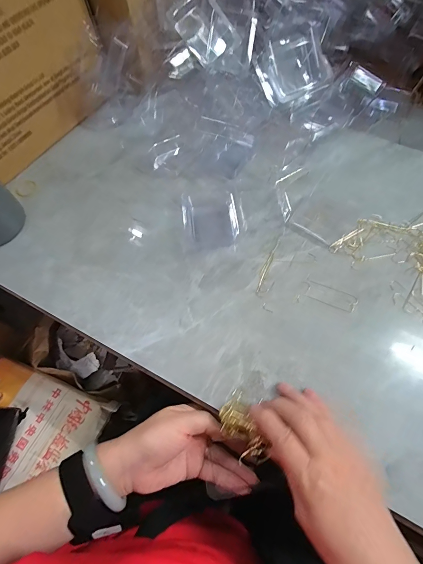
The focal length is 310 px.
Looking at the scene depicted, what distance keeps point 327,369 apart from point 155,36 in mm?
562

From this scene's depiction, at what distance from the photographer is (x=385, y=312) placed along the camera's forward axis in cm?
35.4

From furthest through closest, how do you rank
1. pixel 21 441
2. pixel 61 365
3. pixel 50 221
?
pixel 61 365 > pixel 21 441 > pixel 50 221

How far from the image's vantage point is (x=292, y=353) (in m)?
0.34

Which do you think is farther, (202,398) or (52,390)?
(52,390)

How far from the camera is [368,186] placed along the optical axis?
0.44 m

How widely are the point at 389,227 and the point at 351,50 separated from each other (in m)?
0.37

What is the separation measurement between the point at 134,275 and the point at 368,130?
43.3cm

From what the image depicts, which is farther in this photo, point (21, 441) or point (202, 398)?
point (21, 441)

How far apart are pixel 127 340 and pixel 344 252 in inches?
11.21

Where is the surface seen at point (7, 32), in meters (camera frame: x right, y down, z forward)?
(-0.254, -0.311, 0.388)

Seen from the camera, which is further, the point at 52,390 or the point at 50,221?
the point at 52,390

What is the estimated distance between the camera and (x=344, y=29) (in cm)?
55.1

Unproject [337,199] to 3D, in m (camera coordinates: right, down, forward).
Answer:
(0.176, -0.115, 0.433)

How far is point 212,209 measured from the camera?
43.0cm

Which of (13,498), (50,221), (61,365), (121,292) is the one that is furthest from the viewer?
(61,365)

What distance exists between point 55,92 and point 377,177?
19.55 inches

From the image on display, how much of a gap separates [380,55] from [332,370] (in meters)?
0.56

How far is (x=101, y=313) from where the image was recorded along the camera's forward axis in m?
0.37

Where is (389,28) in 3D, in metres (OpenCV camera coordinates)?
(0.309, -0.442, 0.540)

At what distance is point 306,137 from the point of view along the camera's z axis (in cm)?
48.2

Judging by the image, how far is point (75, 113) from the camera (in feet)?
1.68

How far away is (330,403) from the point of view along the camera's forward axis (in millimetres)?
312
